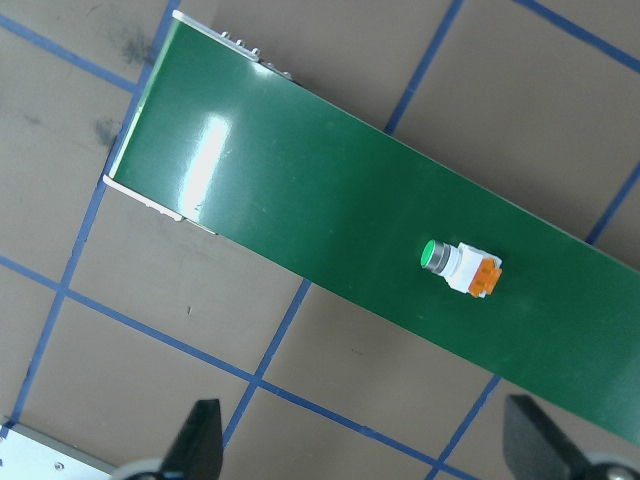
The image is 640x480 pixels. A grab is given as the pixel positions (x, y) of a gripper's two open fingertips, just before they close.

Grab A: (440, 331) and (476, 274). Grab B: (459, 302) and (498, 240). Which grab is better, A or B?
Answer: B

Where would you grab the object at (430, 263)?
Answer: [[445, 294], [473, 234]]

